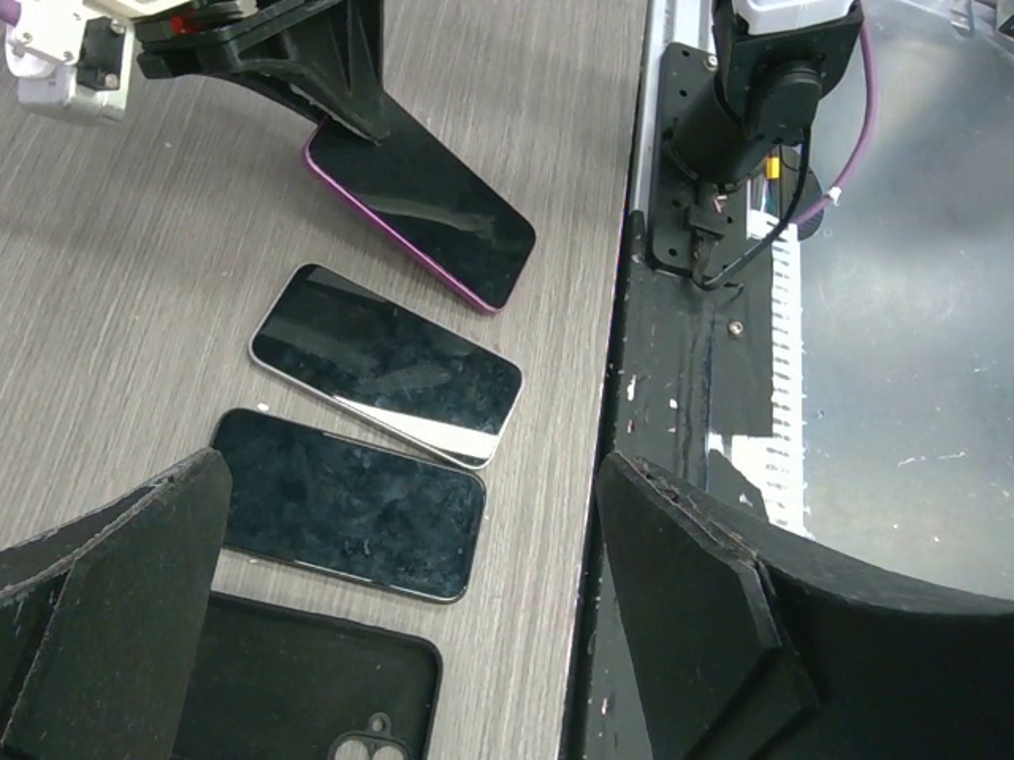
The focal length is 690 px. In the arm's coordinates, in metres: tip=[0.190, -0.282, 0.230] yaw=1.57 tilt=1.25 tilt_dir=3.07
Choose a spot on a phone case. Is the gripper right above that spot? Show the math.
Phone case: at (309, 681)
Where the gripper would land: (347, 568)
Gap right in the image ≈ -0.015 m
Gap up in the image ≈ -0.053 m
Image right, in the arm's axes = (cos(yaw), sin(yaw)) = (cos(1.57), sin(1.57)) = (0.001, 1.000)
Image up, in the arm's axes = (-sin(yaw), cos(yaw)) = (-1.000, 0.001)
Move = gap right · image right + gap up · image up = -0.015 · (0.001, 1.000) + (-0.053) · (-1.000, 0.001) = (0.053, -0.015) m
Target = tip + move = (0.190, -0.282) + (0.053, -0.015) = (0.243, -0.297) m
Length of the move = √(0.053² + (-0.015)²) = 0.055 m
Lined up (within 0.02 m)? 0.055 ≥ 0.02, so no
